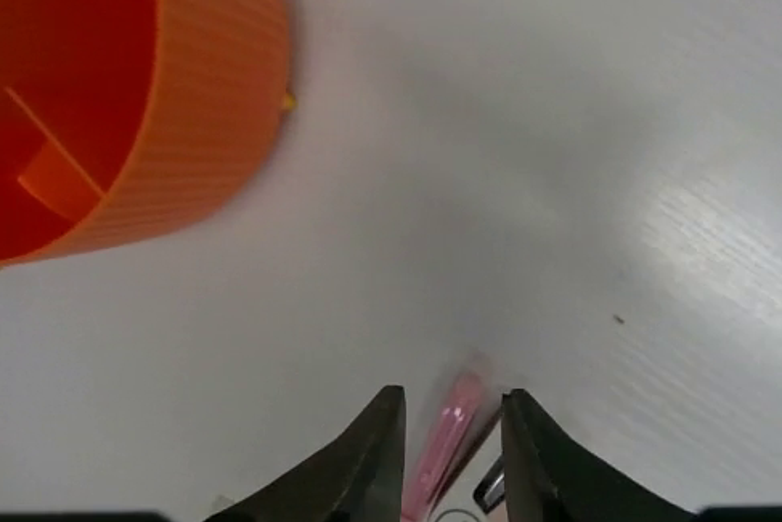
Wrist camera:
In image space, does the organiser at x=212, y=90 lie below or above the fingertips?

above

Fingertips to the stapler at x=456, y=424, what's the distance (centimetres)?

11.1

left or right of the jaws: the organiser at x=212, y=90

left

